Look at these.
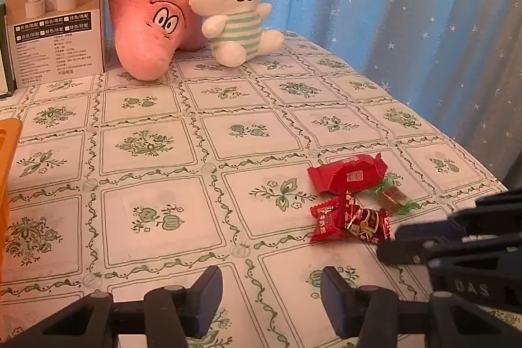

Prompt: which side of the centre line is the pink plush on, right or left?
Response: left

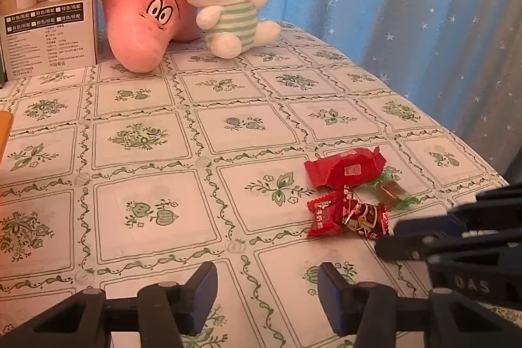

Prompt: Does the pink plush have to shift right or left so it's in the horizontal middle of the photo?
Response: right

